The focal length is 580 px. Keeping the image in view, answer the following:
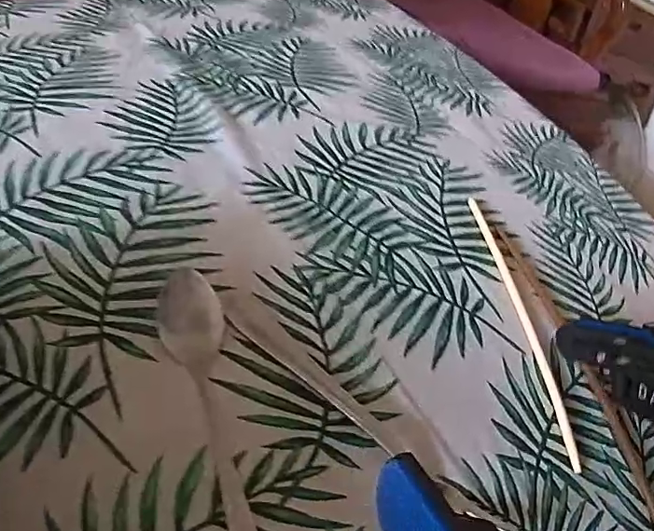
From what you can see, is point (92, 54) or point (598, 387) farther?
point (92, 54)

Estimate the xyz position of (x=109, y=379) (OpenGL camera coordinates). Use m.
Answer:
(-0.086, -0.046, -0.215)

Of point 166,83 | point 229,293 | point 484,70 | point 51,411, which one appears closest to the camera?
point 51,411

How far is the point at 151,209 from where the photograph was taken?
0.295 m

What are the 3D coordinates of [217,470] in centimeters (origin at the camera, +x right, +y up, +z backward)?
(-3.8, -7.7, -20.1)

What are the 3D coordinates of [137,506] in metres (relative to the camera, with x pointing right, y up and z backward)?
(-0.064, -0.085, -0.182)

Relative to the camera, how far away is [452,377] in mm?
268

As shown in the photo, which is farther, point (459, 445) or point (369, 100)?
point (369, 100)

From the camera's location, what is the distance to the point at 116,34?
18.16 inches

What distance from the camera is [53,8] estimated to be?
48.5 centimetres

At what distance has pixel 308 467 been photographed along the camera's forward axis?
214mm

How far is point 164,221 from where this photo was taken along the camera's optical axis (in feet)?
0.948

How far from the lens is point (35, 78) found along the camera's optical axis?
0.377m

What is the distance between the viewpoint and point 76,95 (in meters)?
0.366

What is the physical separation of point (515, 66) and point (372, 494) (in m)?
0.967

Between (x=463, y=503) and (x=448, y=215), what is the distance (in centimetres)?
19.5

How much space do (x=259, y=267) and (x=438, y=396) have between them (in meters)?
0.108

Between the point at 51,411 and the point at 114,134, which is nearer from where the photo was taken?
the point at 51,411

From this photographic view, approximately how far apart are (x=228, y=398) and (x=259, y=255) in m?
0.088

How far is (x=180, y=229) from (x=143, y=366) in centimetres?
8.8

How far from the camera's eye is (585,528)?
0.225m

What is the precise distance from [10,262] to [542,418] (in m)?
0.270

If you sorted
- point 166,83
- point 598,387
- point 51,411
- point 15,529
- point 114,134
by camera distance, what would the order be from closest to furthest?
point 15,529, point 51,411, point 598,387, point 114,134, point 166,83
